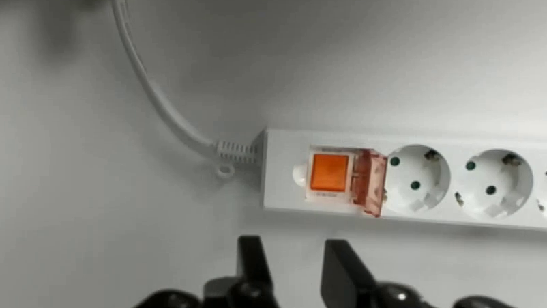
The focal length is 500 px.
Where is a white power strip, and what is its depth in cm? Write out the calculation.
Location: (497, 182)
Opposite edges: (448, 222), (454, 138)
Apparent span = sqrt((454 - 448)**2 + (222 - 138)**2) = 84 px
Physical span ~ 4.8 cm
Distance = focal length * physical span / apparent span = 500 * 4.8 / 84 = 28.6 cm
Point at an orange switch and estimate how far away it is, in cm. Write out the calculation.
Location: (330, 164)
Opposite edges: (328, 190), (330, 154)
Apparent span = sqrt((330 - 328)**2 + (190 - 154)**2) = 36 px
Physical span ~ 2.2 cm
Distance = focal length * physical span / apparent span = 500 * 2.2 / 36 = 30.6 cm
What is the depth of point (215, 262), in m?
0.362
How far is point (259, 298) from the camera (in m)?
0.125
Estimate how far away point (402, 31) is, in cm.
30.1
